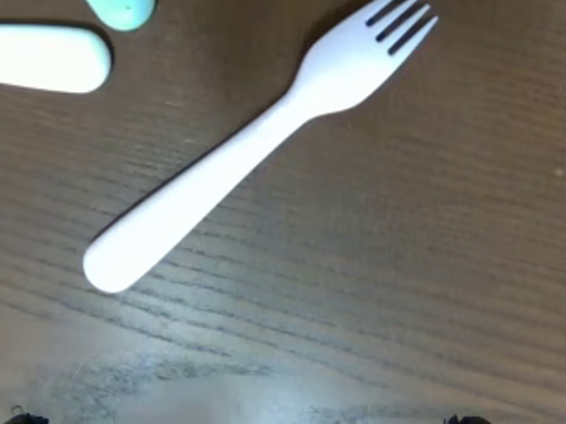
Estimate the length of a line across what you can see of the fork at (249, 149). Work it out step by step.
Physical size ≈ 15.8 cm
Edge pixels: (94, 286), (416, 4)
Size in pixels = √((416 - 94)² + (286 - 4)²) = 428 px
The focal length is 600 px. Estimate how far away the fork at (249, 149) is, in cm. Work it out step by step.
Distance = focal length · physical size / size in pixels = 600 · 15.8 / 428 = 22.1 cm
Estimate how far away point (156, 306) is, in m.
0.239
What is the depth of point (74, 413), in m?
0.251
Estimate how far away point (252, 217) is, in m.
0.230
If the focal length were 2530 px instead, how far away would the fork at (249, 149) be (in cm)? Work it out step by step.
Distance = focal length · physical size / size in pixels = 2530 · 15.8 / 428 = 93.4 cm
